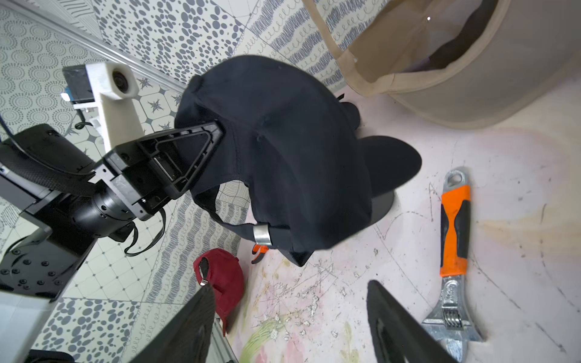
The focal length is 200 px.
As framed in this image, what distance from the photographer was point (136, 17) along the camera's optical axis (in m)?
0.531

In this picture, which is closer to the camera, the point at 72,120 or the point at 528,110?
the point at 528,110

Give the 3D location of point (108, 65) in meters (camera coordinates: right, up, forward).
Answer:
(-0.167, 0.098, 0.189)

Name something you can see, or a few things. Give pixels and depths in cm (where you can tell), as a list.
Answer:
- silver buckle (263, 234): 17.9 cm
- back strap (210, 207)

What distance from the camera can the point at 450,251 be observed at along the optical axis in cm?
23.0

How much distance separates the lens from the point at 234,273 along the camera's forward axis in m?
0.604

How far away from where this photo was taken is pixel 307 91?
125mm

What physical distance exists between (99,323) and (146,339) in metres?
0.142

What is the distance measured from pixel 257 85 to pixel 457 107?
272 millimetres

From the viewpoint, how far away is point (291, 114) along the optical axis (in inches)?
5.05

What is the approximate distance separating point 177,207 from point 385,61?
0.734 metres

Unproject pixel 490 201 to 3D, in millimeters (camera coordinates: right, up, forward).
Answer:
(226, -25, 226)

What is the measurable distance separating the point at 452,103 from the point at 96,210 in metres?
0.446

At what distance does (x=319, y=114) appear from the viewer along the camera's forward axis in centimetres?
12.3

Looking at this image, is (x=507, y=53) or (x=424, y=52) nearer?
(x=507, y=53)

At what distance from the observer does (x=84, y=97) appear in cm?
19.1

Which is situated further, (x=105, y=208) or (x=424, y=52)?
(x=424, y=52)

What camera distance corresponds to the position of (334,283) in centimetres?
36.6
